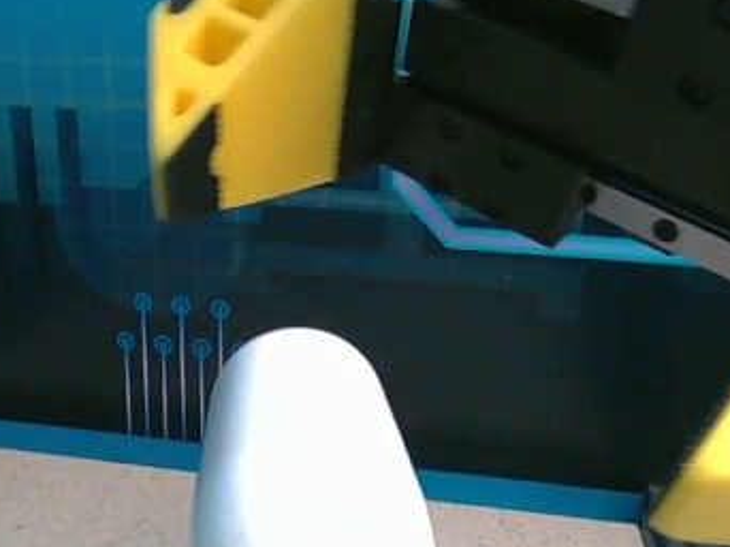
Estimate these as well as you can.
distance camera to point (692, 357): 0.69 m
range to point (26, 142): 0.72 m
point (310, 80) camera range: 0.17 m
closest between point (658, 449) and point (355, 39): point (355, 39)
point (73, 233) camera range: 0.73 m
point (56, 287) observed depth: 0.75 m
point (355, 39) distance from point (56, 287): 0.64 m
